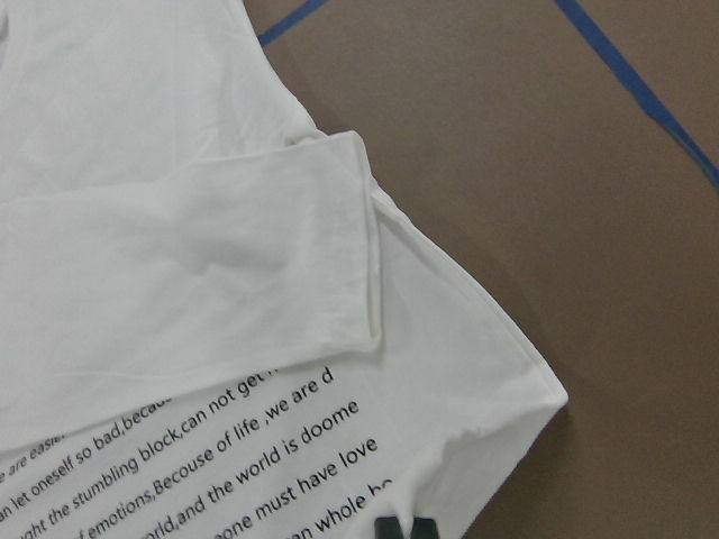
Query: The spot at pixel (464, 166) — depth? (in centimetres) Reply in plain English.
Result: The spot at pixel (464, 166) lies at roughly 31.0cm from the camera.
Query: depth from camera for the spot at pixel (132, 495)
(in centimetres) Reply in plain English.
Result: The spot at pixel (132, 495) lies at roughly 32.3cm from the camera.
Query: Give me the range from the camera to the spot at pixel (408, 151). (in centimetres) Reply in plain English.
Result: The spot at pixel (408, 151) appears at a camera distance of 32.2cm.
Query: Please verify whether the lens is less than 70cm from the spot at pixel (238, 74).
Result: Yes
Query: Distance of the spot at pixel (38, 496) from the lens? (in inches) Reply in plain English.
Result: The z-distance from the camera to the spot at pixel (38, 496) is 13.3in.
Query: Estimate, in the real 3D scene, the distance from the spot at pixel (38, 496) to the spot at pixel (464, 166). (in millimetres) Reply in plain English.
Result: The actual distance between the spot at pixel (38, 496) and the spot at pixel (464, 166) is close to 344mm.
